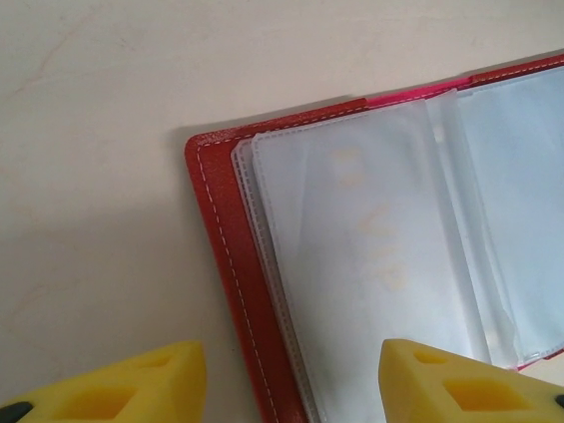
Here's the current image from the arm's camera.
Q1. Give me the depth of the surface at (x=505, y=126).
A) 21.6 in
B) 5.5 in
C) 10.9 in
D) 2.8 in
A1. B)

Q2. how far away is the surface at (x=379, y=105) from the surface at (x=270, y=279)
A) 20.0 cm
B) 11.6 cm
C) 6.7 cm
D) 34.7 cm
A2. C)

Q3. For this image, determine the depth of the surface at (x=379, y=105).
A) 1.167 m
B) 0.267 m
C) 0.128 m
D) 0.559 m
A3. C)

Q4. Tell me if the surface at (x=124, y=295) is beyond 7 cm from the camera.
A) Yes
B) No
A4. A)

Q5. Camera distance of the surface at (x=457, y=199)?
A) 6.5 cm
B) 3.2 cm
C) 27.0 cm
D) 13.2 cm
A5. D)

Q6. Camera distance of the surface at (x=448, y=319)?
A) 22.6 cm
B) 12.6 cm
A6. B)

